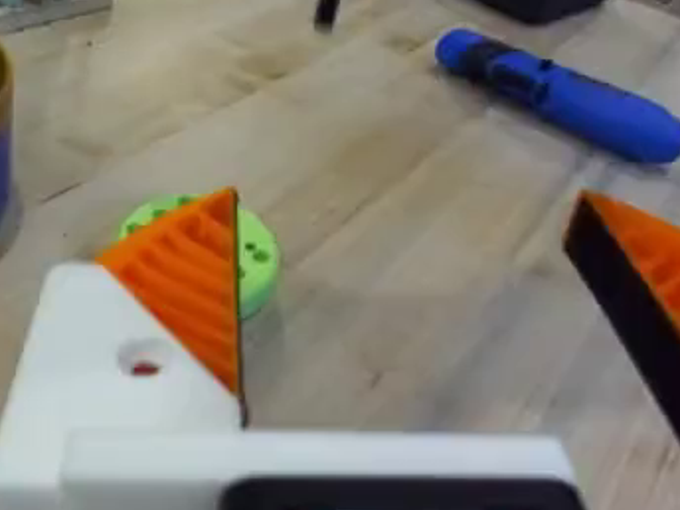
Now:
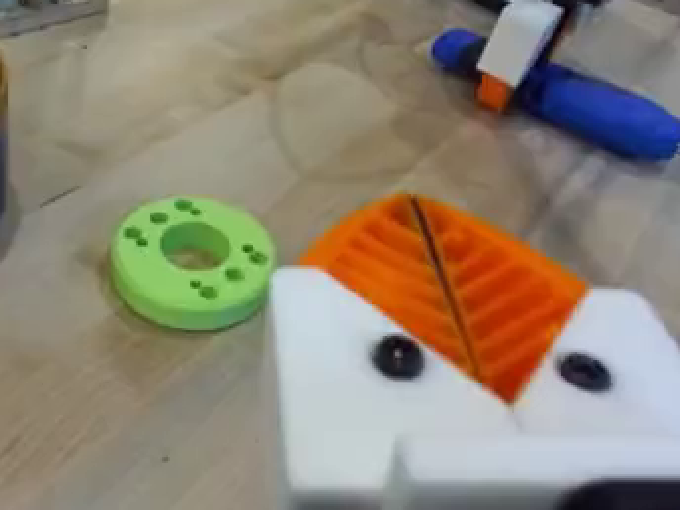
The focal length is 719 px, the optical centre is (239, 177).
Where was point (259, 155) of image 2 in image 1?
[263, 153]
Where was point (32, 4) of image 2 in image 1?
[37, 0]
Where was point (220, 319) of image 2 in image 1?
hidden
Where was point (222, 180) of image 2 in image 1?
[225, 178]
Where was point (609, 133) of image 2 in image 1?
[613, 135]
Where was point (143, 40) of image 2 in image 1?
[147, 37]
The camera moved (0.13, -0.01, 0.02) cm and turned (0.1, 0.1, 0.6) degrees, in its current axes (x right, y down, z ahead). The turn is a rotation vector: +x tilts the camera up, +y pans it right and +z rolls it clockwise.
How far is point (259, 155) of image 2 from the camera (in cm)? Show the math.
Match in image 1: (263, 153)
Lens distortion: small
Corrected for the turn = (263, 153) rotated by (-0.1, -0.1, -0.6) degrees = (261, 154)
Parallax in x = 261 - 259 = 2 px, too small to triangulate
Depth by eye ≈ 49.6 cm
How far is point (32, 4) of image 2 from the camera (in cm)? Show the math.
Match in image 1: (37, 0)
Lens distortion: small
Corrected for the turn = (37, 0) rotated by (-0.1, -0.1, -0.6) degrees = (34, 3)
Parallax in x = 34 - 32 = 2 px, too small to triangulate
Depth by eye ≈ 59.5 cm
